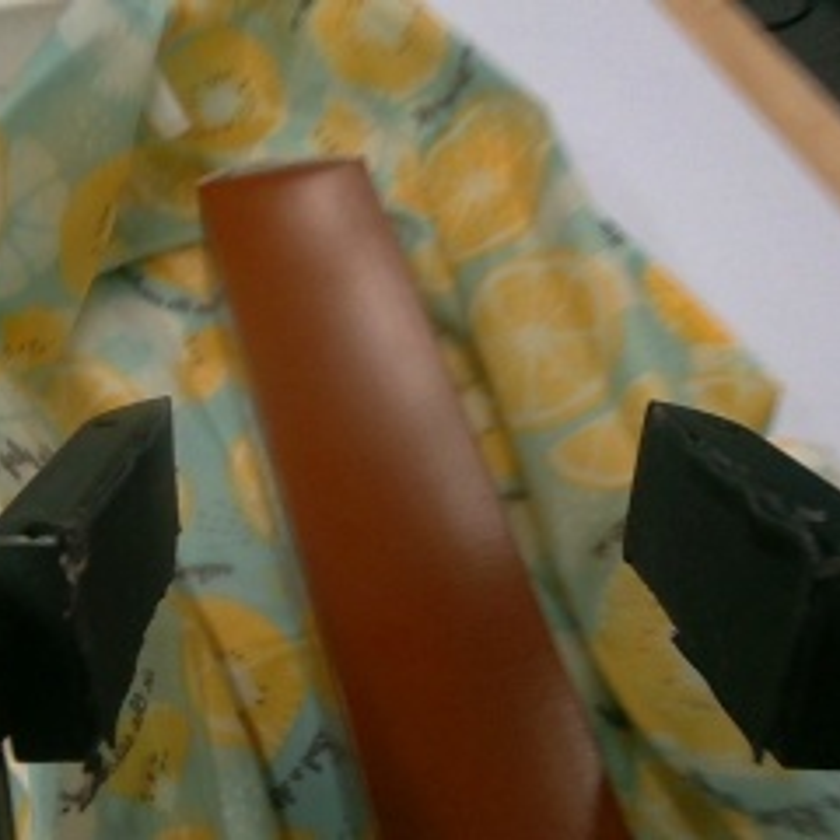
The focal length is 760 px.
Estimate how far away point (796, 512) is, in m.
0.073
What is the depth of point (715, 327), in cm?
23.5
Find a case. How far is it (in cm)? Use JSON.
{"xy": [341, 316], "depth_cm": 19.2}
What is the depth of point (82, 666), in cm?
7.2
